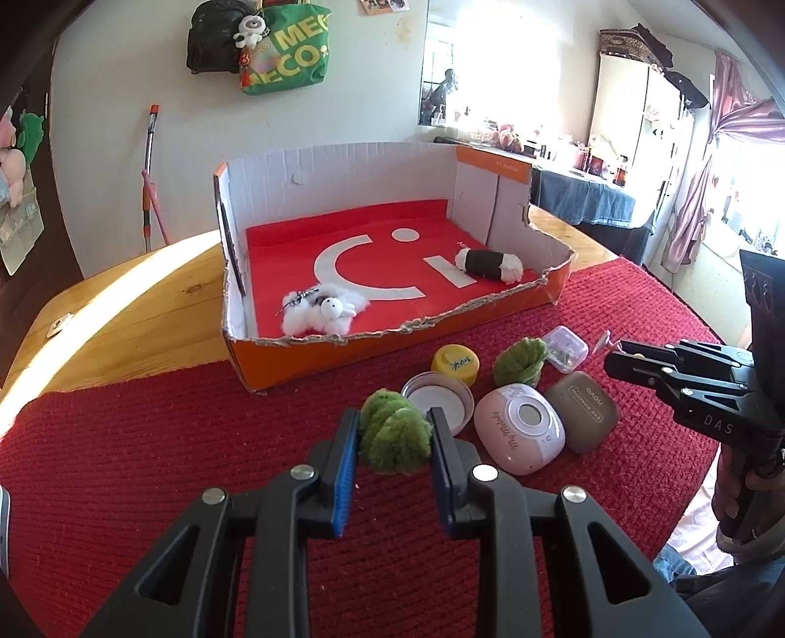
### Moving leftward in the image from the brown eye-shadow compact, is the gripper heading toward or away from the yellow cap seen at (455, 363)?
toward

### Which statement about distance from the camera is false: the white plush is nearer or the green pom is nearer?
the white plush is nearer

### If the photo were rotated 90 degrees clockwise, which would be further left: the green pom or the white plush?
the green pom

### To centre the brown eye-shadow compact in the shot, which way should the camera pan, right or left?
right

### Which border of the frame, right or left, lies nearest the pink case seen at (520, 427)?
right

### If the frame stays fixed, which way must the picture move to put the pink case seen at (520, 427) in the centre, right or left?
left

